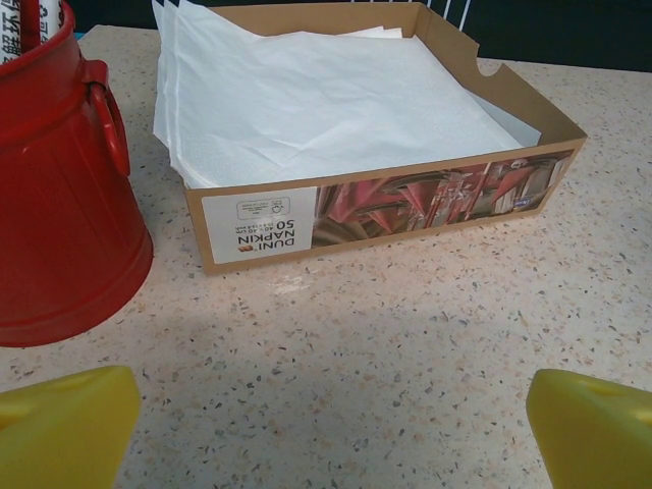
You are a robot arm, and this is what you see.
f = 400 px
**How far from the camera would you say the cardboard napkin box at x=377, y=203 is?**
Somewhere near 7.7 inches.

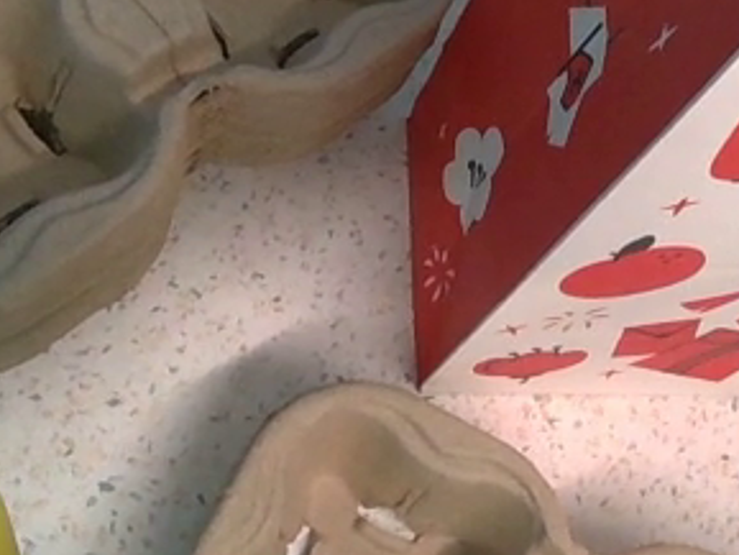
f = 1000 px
**How far from the camera would you say the pulp carriers at x=47, y=78 is?**
Somewhere near 11.4 inches.

